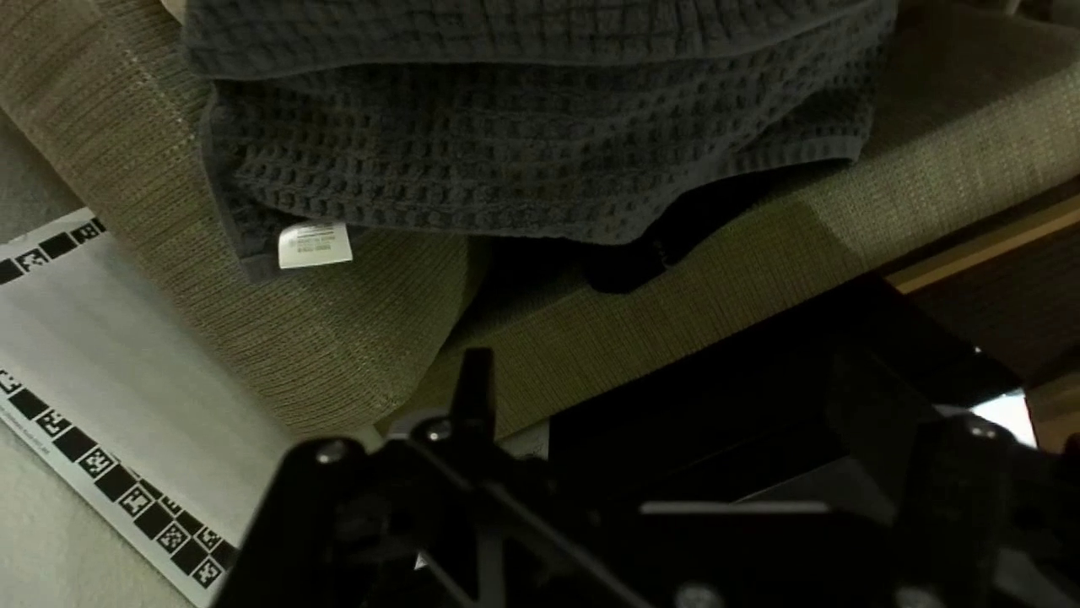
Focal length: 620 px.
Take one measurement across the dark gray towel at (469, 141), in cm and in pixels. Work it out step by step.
Real size ≈ 47.7 cm
Edge pixels: (201, 141), (867, 141)
Size in the image = 867 - 201 = 666 px
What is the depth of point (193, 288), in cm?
43.7
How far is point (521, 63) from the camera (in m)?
0.322
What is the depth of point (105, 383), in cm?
40.5
